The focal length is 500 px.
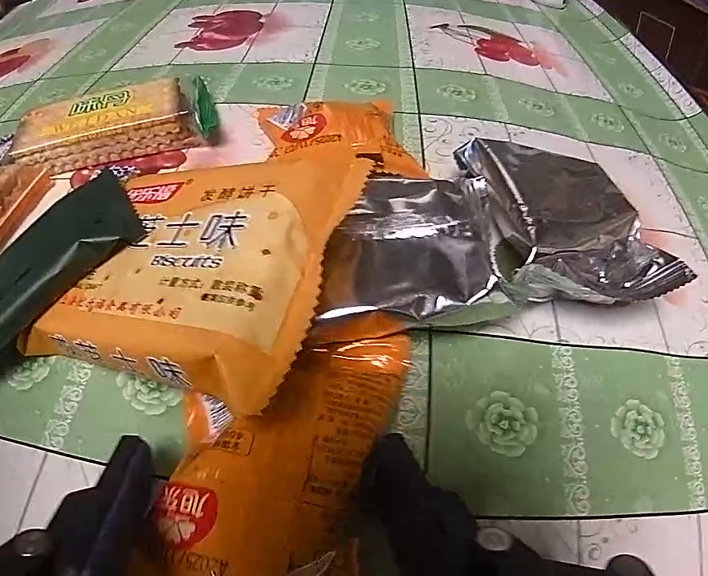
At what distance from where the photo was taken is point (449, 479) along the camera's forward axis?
0.122m

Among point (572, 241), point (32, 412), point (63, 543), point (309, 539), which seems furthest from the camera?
point (572, 241)

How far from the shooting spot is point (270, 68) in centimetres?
27.3

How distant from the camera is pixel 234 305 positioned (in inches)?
4.20

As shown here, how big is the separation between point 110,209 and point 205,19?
0.915 ft

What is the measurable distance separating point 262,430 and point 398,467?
0.032 m

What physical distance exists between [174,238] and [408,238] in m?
0.065

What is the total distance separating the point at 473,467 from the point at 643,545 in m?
0.060

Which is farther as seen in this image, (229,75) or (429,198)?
(229,75)

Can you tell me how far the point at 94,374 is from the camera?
0.439ft

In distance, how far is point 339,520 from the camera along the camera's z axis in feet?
0.333

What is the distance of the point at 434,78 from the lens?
27.1 centimetres

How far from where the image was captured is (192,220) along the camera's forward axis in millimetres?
131

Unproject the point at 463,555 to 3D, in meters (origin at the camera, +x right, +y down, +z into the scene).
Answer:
(0.021, 0.044, 0.074)

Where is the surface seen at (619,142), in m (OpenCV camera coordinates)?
(0.155, -0.083, 0.246)

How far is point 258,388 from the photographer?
9.9 centimetres

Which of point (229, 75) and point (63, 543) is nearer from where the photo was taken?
point (63, 543)
